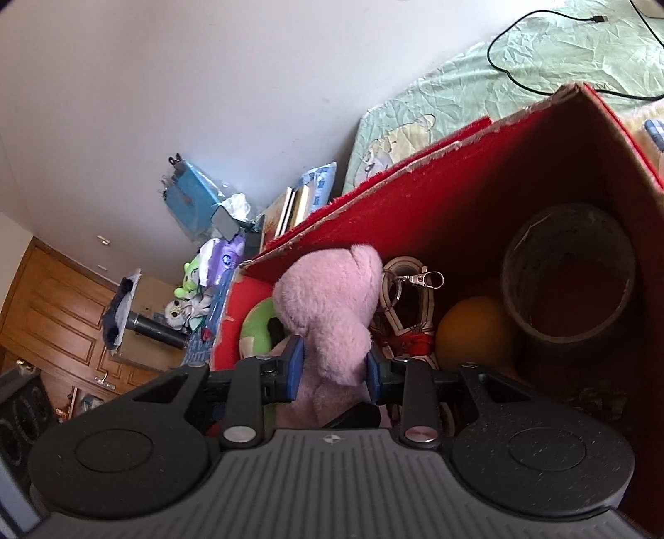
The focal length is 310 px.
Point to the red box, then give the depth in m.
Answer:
[415, 166], 0.148 m

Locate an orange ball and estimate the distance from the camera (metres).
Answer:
(473, 336), 0.161 metres

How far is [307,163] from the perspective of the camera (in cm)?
72.6

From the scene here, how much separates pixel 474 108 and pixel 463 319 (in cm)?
29.9

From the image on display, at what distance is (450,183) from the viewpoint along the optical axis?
0.499ft

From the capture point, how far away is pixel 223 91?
1.853ft

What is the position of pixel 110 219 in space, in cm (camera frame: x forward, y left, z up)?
(114.3, 102.9, 22.7)

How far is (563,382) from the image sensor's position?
127 mm

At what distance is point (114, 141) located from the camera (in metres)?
0.717

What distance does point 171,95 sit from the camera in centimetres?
57.5

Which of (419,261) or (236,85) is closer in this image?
(419,261)

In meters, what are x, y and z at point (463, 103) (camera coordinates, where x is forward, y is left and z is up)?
(0.349, -0.175, 0.222)

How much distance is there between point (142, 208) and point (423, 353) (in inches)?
47.06

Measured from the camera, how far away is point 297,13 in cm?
39.8

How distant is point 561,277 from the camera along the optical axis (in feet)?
0.542

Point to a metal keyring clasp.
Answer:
(419, 280)

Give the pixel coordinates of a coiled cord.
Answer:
(411, 324)

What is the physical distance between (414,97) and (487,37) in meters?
0.183

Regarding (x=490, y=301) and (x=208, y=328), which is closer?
(x=490, y=301)

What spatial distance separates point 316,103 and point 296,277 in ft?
1.780

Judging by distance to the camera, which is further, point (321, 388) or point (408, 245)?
point (408, 245)

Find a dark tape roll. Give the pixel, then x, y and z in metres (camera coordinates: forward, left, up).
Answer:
(569, 282), at (0.160, -0.154, -0.009)
